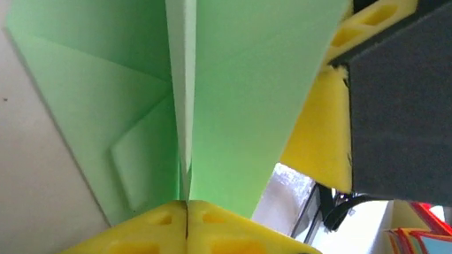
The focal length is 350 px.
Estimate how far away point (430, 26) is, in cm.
8.0
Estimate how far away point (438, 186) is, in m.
0.093
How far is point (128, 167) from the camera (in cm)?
10.4
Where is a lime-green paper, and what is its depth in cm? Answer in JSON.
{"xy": [245, 11], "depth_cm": 8.4}
